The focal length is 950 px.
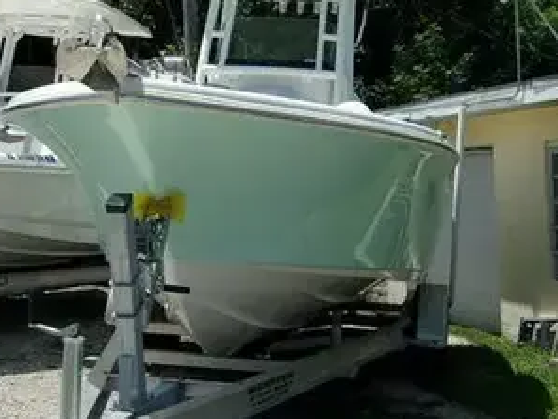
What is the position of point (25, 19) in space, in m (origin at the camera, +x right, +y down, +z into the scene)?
(-2.41, -1.80, 8.80)

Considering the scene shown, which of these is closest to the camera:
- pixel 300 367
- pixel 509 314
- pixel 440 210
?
pixel 300 367

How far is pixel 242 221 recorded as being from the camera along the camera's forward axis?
4.51 m

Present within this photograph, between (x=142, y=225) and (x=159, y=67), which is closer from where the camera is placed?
(x=142, y=225)

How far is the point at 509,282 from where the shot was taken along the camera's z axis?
8.86 metres

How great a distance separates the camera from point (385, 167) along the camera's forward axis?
16.0 ft

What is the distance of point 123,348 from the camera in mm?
4126

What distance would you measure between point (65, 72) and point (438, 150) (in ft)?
7.47

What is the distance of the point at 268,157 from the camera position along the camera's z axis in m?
4.40

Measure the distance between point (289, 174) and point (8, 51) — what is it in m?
5.28

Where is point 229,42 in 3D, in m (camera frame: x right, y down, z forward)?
(-0.34, -1.15, 6.46)

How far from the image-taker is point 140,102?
13.4 feet

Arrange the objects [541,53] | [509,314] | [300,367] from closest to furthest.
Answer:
[300,367]
[509,314]
[541,53]

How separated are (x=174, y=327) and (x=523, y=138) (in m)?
4.34

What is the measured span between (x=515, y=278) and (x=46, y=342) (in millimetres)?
4287

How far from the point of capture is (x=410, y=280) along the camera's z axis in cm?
599

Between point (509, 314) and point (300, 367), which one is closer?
point (300, 367)

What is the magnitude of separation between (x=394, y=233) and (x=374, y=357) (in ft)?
3.54

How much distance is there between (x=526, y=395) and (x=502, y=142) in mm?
3180

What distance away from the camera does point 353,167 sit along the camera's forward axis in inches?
184

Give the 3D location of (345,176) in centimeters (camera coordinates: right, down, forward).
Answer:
(33, -16, 467)

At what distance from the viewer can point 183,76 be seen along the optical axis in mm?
5788

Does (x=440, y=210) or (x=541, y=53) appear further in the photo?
(x=541, y=53)
